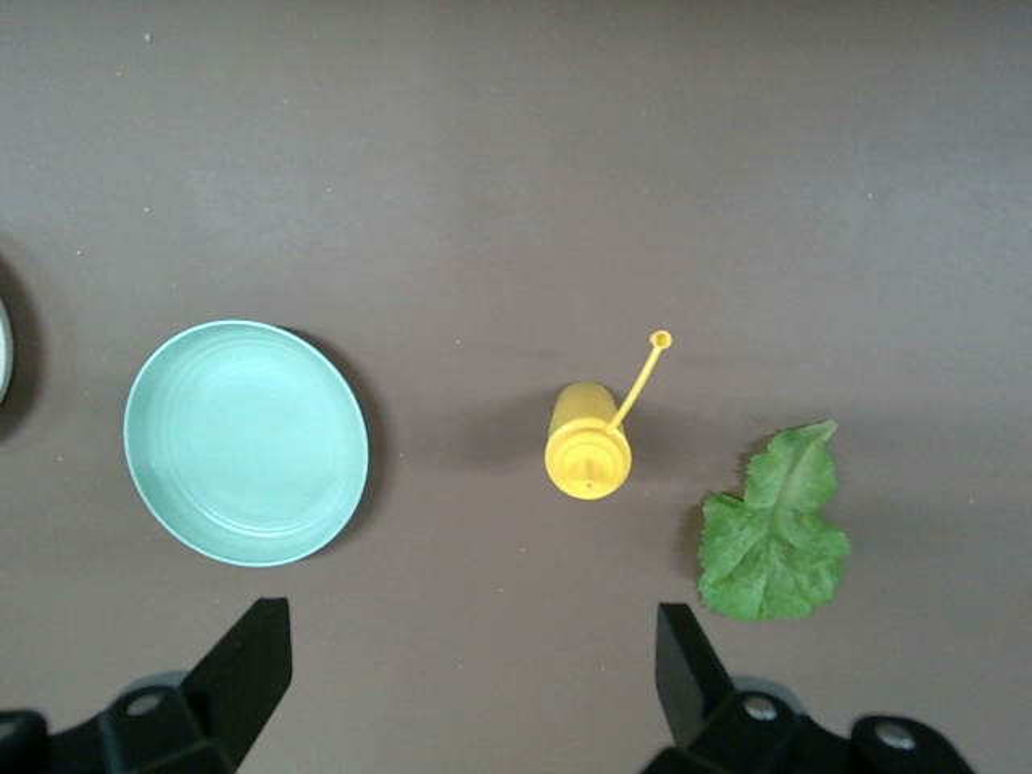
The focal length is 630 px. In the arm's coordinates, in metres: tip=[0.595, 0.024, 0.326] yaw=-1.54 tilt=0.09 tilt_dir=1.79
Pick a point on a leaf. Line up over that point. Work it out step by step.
Leaf: at (768, 555)
Where the gripper would land: (538, 411)
Gap right in the picture ≈ 0.179 m
Gap up in the picture ≈ -0.113 m
Picture right, in the arm's axes = (cos(yaw), sin(yaw)) = (cos(-1.54), sin(-1.54)) = (0.031, -1.000)
Picture up, in the arm's axes = (-sin(yaw), cos(yaw)) = (1.000, 0.031)
Move = gap right × picture right + gap up × picture up = 0.179 × (0.031, -1.000) + (-0.113) × (1.000, 0.031) = (-0.107, -0.183) m
New position = tip + move = (0.595, 0.024) + (-0.107, -0.183) = (0.488, -0.159) m
Length of the move = √((-0.107)² + (-0.183)²) = 0.212 m
Already lined up (within 0.02 m)? 0.212 ≥ 0.02, so no
